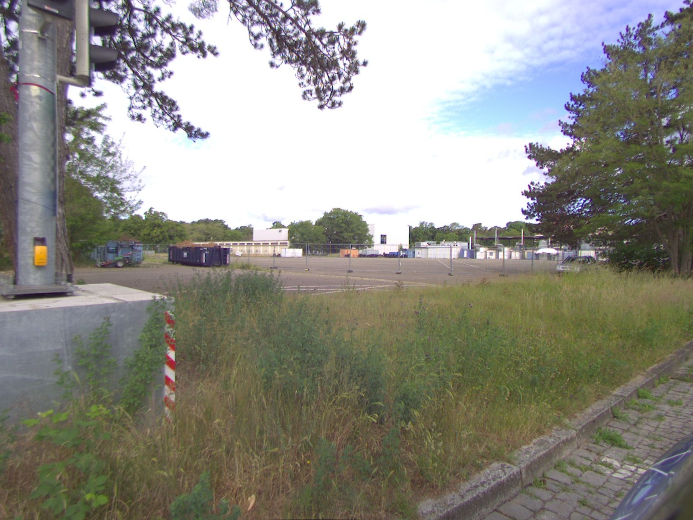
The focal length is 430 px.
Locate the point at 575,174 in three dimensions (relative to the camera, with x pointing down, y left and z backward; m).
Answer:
(-5.40, -15.02, -29.41)

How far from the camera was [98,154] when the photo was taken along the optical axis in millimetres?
26309

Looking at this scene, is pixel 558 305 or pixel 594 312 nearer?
pixel 594 312

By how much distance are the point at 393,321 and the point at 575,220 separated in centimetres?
3100

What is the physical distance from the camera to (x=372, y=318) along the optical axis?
23.2 ft

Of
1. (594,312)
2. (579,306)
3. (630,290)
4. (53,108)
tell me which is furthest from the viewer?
(630,290)

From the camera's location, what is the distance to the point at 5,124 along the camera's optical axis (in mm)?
5834

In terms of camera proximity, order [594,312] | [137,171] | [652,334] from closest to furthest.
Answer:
[652,334] < [594,312] < [137,171]

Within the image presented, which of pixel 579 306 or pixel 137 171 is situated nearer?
pixel 579 306

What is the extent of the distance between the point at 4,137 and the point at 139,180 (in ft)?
77.7

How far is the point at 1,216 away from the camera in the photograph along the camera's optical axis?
5.22 metres

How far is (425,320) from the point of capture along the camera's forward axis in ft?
23.0

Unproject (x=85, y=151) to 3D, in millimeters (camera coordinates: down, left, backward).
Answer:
(-6303, 15734, -24816)

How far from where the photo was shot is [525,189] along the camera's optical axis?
1397 inches

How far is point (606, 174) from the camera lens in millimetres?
27580

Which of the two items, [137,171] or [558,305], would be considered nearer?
[558,305]

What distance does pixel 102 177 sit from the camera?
2471cm

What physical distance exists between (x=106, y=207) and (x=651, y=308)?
971 inches

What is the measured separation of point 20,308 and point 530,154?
41.2 m

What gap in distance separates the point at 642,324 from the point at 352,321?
539cm

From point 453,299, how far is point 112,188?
890 inches

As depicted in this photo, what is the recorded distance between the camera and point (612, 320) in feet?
25.1

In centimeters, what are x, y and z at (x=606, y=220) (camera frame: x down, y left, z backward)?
(-226, -1540, -2673)
